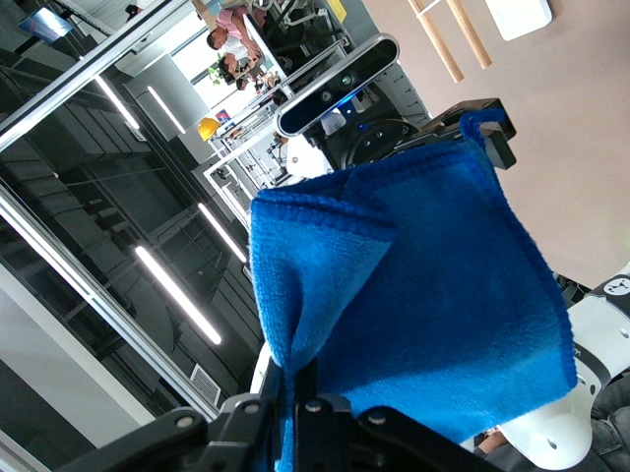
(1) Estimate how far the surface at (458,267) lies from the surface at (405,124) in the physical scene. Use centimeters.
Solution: 18.0 centimeters or so.
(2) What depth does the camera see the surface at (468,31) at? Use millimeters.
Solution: The depth is 538 millimeters.
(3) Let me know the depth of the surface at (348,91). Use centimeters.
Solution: Around 30.2 centimeters.
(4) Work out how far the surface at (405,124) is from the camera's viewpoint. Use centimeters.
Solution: 30.2 centimeters or so.
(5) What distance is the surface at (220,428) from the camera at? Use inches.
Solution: Around 4.4 inches.
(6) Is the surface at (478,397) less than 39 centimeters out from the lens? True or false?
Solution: true
